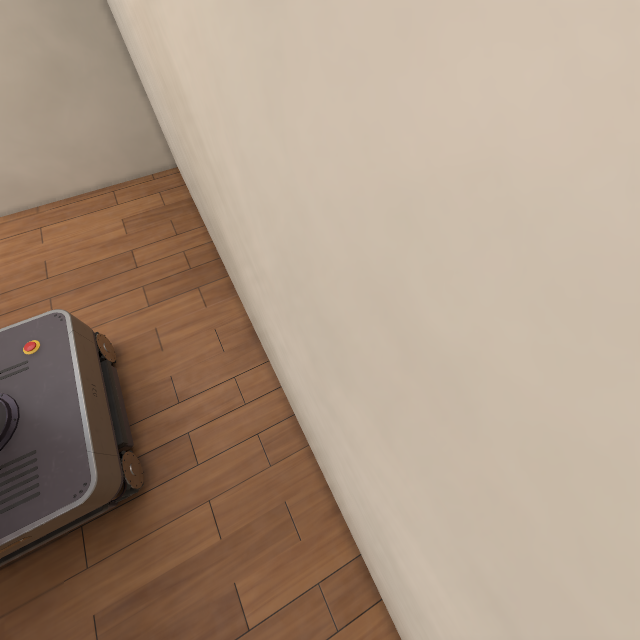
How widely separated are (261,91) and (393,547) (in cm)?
38.3

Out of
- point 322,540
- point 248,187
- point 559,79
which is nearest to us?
point 559,79

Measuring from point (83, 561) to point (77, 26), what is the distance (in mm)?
1928

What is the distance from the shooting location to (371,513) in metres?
0.35

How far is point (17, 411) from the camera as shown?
86.0 cm

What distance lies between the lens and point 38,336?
3.198 feet

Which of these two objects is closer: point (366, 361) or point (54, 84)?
point (366, 361)

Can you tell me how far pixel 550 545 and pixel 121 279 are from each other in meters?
1.68

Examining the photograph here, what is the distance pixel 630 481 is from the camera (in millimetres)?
50

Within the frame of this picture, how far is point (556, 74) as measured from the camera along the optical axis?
3.7cm

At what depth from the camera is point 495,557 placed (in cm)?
10.7

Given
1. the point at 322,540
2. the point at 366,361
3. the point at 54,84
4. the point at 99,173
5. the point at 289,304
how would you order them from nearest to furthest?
the point at 366,361
the point at 289,304
the point at 322,540
the point at 54,84
the point at 99,173

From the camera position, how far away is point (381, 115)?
0.07m

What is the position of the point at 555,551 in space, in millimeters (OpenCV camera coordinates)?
(58, 57, 76)

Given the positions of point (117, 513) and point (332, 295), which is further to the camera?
point (117, 513)

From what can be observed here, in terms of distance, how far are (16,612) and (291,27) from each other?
148.3 centimetres

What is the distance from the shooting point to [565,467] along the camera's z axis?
0.06 meters

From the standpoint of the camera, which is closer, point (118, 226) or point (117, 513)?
point (117, 513)

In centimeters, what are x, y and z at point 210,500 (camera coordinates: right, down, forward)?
(-36.3, 59.8, 101.3)

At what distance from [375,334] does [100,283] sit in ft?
5.45

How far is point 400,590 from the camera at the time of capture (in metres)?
0.40

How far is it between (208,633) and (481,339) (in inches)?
48.56

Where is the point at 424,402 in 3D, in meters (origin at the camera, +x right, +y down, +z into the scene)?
(0.037, 0.029, 0.108)
